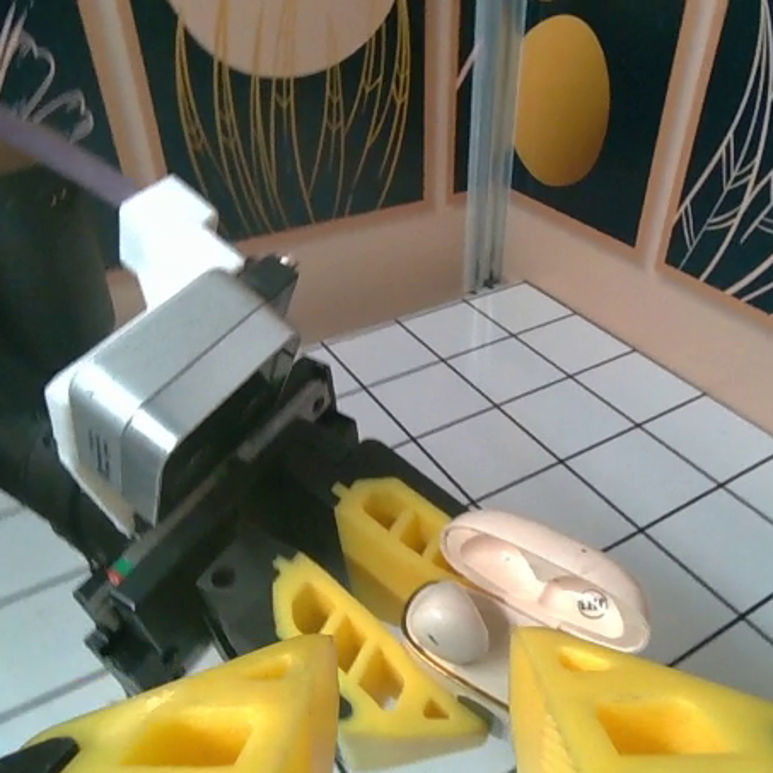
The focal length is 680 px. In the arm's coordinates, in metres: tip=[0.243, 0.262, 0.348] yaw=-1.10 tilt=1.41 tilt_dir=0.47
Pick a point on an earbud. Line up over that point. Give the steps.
Earbud: pixel (446, 618)
Going straight down, the gripper lands: below the picture
Gap right in the picture ≈ 0.007 m
Gap up in the picture ≈ 0.041 m
Picture right, in the arm's axes = (cos(yaw), sin(yaw)) = (cos(-1.10), sin(-1.10)) = (0.454, -0.891)
Picture up, in the arm's axes = (-sin(yaw), cos(yaw)) = (0.891, 0.454)
Move = gap right × picture right + gap up × picture up = 0.007 × (0.454, -0.891) + 0.041 × (0.891, 0.454) = (0.040, 0.012) m
Goal = tip + move = (0.243, 0.262) + (0.040, 0.012) = (0.283, 0.274) m
Distance to move = √(0.040² + 0.012²) = 0.042 m
Already lined up (within 0.02 m)? 0.042 ≥ 0.02, so no
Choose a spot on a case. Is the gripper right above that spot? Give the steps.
Case: pixel (543, 587)
Going straight down, the gripper lands: below the picture
Gap right in the picture ≈ 0.032 m
Gap up in the picture ≈ 0.053 m
Picture right, in the arm's axes = (cos(yaw), sin(yaw)) = (cos(-1.10), sin(-1.10)) = (0.454, -0.891)
Picture up, in the arm's axes = (-sin(yaw), cos(yaw)) = (0.891, 0.454)
Move = gap right × picture right + gap up × picture up = 0.032 × (0.454, -0.891) + 0.053 × (0.891, 0.454) = (0.062, -0.004) m
Goal = tip + move = (0.243, 0.262) + (0.062, -0.004) = (0.305, 0.258) m
Distance to move = √(0.062² + (-0.004)²) = 0.062 m
Lined up (within 0.02 m)? 0.062 ≥ 0.02, so no
